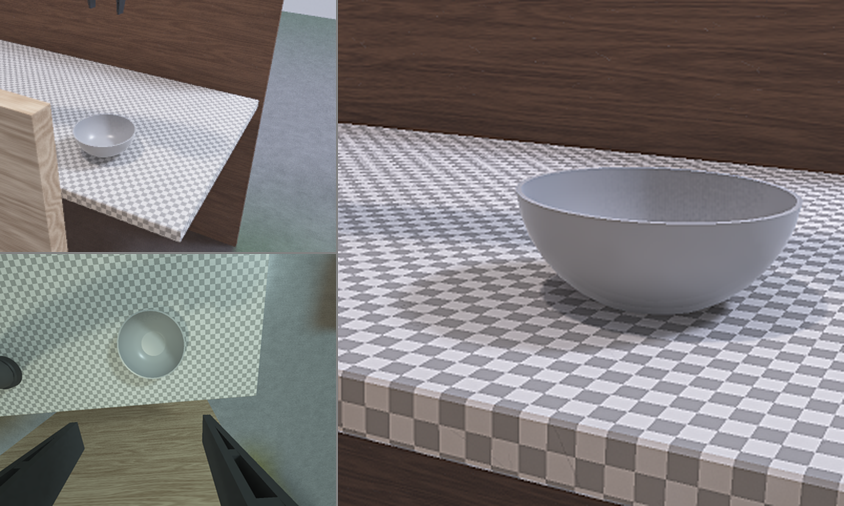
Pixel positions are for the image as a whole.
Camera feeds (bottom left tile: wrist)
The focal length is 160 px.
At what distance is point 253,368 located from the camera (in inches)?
17.32

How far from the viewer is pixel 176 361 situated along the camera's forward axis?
38.8cm

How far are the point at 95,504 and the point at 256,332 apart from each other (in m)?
0.734

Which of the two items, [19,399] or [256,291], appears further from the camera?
[19,399]

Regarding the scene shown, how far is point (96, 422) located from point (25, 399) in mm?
623

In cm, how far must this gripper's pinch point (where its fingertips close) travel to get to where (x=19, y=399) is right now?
57.0

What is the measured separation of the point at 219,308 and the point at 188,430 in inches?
26.27

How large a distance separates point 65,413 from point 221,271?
4.386ft

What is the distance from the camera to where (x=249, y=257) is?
35.9 centimetres

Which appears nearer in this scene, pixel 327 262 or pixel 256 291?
pixel 256 291

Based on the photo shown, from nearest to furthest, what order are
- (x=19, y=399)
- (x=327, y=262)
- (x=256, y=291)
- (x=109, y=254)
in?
(x=109, y=254) → (x=256, y=291) → (x=19, y=399) → (x=327, y=262)

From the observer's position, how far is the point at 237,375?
1.463 ft

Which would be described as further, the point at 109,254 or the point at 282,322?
the point at 282,322

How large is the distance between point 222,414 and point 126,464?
870 mm

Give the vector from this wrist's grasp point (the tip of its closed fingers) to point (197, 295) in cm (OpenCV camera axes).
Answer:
(8.5, -23.0, 29.8)

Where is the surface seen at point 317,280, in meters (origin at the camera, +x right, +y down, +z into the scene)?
(0.930, -0.619, 0.995)

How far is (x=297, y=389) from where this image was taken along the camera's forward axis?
1.226 m

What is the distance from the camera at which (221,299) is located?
1.263 feet

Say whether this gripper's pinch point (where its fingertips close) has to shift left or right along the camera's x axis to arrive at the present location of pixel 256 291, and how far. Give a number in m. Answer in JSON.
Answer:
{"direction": "right", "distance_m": 0.225}

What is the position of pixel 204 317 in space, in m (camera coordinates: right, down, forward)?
(0.091, -0.156, 0.398)

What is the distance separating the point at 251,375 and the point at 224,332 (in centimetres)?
14.7

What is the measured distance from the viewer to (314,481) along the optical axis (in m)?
1.525

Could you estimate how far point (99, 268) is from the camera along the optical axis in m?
0.364

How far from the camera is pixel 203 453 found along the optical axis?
71.3cm

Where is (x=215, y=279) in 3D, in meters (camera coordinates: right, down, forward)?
(0.112, -0.234, 0.372)

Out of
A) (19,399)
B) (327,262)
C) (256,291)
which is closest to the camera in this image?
(256,291)

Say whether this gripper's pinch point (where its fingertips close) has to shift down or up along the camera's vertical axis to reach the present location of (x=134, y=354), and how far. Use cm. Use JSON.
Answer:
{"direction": "up", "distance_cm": 9.3}
